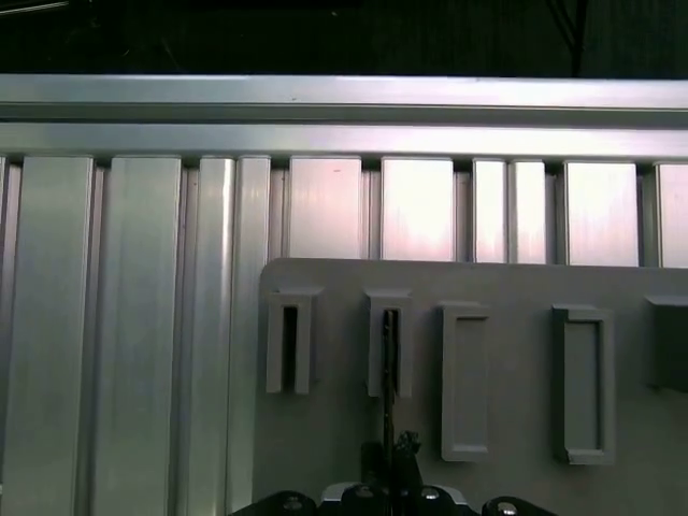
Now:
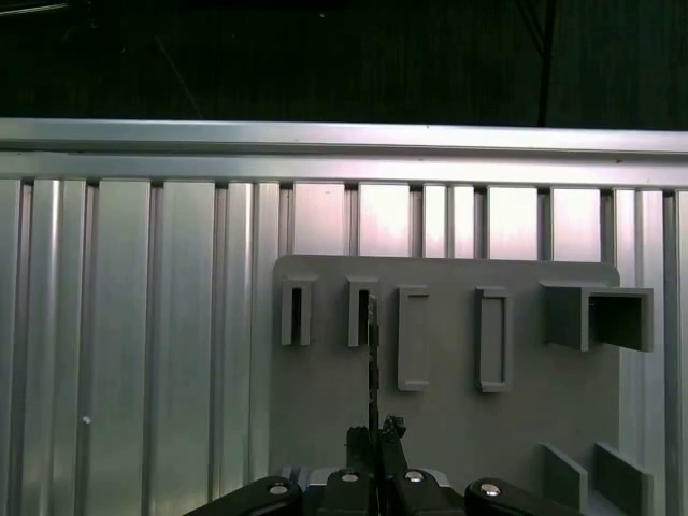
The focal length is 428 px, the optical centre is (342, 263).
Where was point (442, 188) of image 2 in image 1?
[499, 165]
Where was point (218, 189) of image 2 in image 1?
[188, 169]
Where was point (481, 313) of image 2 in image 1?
[564, 345]
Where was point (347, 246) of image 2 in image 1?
[365, 247]
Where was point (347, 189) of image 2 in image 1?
[365, 168]
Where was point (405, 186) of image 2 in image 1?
[447, 162]
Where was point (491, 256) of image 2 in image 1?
[572, 261]
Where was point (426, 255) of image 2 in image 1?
[477, 259]
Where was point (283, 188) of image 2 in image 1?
[276, 167]
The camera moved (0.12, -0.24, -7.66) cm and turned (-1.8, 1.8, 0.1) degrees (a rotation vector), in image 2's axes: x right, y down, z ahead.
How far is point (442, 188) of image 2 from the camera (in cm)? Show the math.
In image 1: (499, 165)
Lens distortion: small
Corrected for the turn = (499, 165) rotated by (1.8, -1.8, -0.1) degrees = (485, 152)
Disparity in x = 485 - 442 = 43 px
Pixels from centre = 485 - 342 = 143 px
Depth = (focal length × move right - pixels from centre × move ahead) / disparity = (428 × 0.12 - 143 × (-7.66)) / 43 = (51.36 - (-1095.38)) / 43 = 1146.74 / 43 = 26.7 cm
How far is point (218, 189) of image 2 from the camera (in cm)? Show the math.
In image 1: (188, 169)
Lens distortion: small
Corrected for the turn = (188, 169) rotated by (1.8, -1.8, -0.1) degrees = (171, 154)
Disparity in x = 171 - 218 = -47 px
Pixels from centre = 171 - 342 = -171 px
Depth = (focal length × move right - pixels from centre × move ahead) / disparity = (428 × 0.12 - (-171) × (-7.66)) / (-47) = (51.36 - 1309.86) / (-47) = -1258.5 / (-47) = 26.8 cm
